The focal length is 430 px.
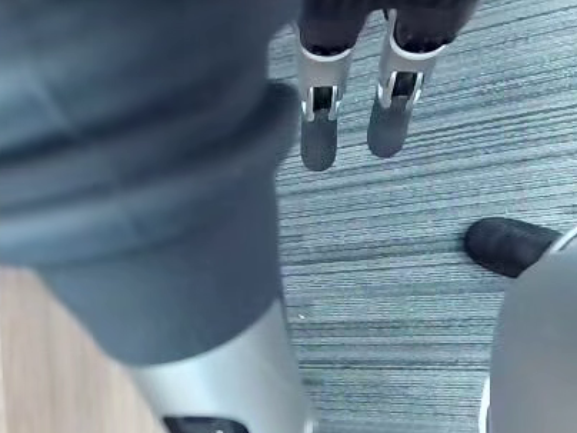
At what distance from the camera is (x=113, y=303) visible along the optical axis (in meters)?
0.062

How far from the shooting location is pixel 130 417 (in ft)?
2.084

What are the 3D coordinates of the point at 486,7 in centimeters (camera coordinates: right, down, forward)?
(24.3, -25.7, 57.7)

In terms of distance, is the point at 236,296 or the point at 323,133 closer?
the point at 236,296

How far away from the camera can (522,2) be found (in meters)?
0.564

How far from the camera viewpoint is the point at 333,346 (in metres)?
0.616

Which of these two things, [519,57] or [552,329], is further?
[519,57]

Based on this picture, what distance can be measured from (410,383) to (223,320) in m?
0.581

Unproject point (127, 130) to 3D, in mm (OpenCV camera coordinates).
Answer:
(-17, -9, 47)

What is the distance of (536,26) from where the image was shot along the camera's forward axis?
558 millimetres

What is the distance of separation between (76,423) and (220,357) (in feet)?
2.470

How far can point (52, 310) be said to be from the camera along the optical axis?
0.692m

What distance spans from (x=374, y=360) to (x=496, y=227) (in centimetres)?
23.4

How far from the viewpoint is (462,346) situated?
22.12 inches

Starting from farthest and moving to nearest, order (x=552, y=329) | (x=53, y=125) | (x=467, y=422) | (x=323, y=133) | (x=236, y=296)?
(x=467, y=422)
(x=323, y=133)
(x=552, y=329)
(x=236, y=296)
(x=53, y=125)

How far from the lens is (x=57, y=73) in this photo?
0.042 meters

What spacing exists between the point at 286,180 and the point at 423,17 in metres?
0.557

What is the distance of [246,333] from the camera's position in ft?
0.224

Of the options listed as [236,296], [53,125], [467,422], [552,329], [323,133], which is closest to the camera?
[53,125]

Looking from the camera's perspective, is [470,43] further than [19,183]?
Yes

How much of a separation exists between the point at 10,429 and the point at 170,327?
873 mm

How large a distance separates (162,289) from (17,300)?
0.808 m

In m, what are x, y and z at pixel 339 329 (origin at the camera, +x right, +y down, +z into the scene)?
(0.072, 0.162, 0.615)
